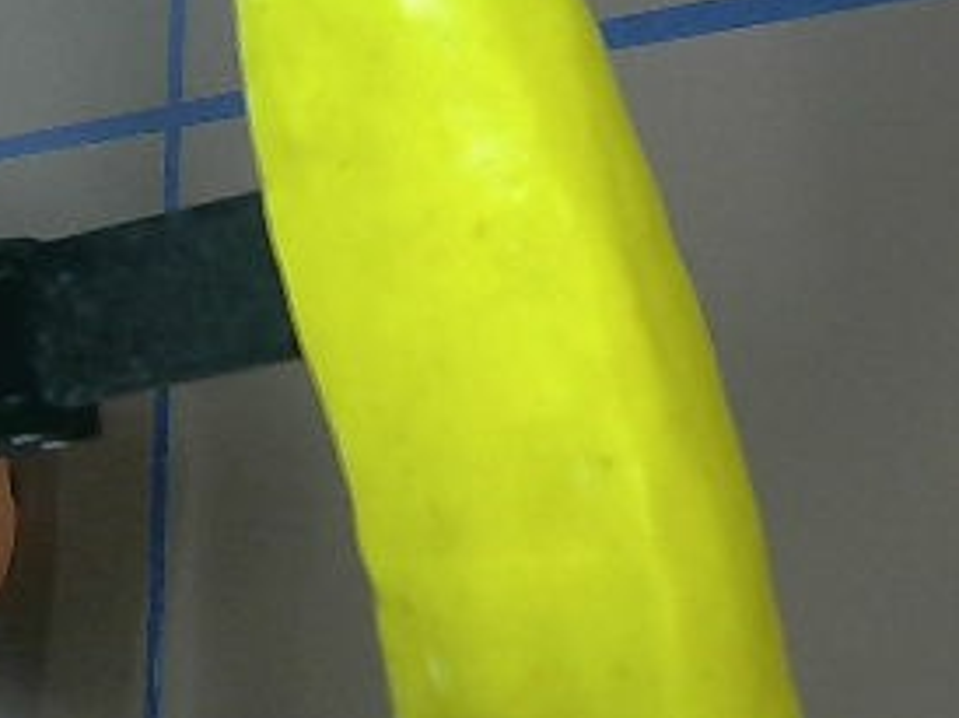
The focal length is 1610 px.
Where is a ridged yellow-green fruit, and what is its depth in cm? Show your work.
Pixel: (498, 320)
Endpoints: (333, 435), (712, 352)
Apparent size = sqrt((712 - 333)^2 + (435 - 352)^2) = 388 px
Real size ≈ 3.7 cm
Distance = focal length * real size / apparent size = 1610 * 3.7 / 388 = 15.4 cm
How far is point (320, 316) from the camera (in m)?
0.154
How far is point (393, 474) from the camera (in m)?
0.147
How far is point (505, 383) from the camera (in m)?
0.142
